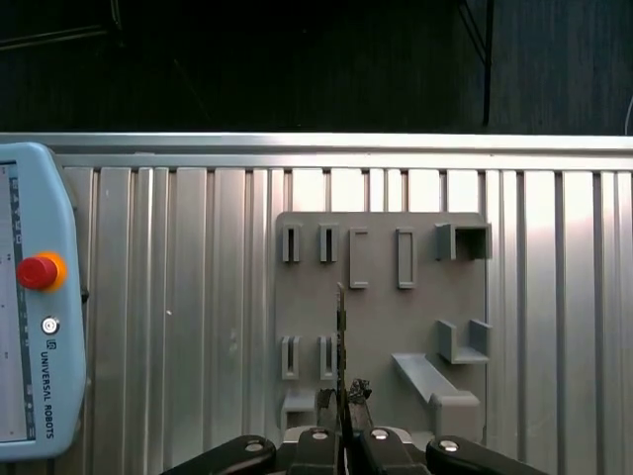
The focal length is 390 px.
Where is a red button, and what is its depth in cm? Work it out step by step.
Position in the image: (36, 271)
Edges: (37, 256), (37, 289)
Size in pixels = 289 - 256 = 33 px
Physical size ≈ 2.9 cm
Distance from the camera = focal length * physical size / size in pixels = 390 * 2.9 / 33 = 34.3 cm
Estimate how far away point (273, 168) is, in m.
0.40
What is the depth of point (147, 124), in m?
1.26
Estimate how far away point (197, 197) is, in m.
0.40
